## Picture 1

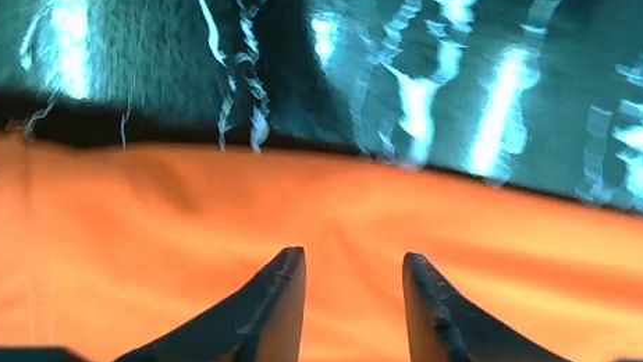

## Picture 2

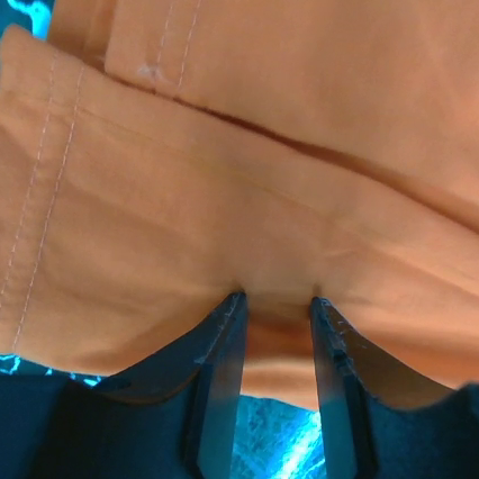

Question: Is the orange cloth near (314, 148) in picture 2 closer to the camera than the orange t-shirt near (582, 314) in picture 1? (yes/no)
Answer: Yes.

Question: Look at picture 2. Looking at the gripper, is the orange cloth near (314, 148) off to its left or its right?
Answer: Right.

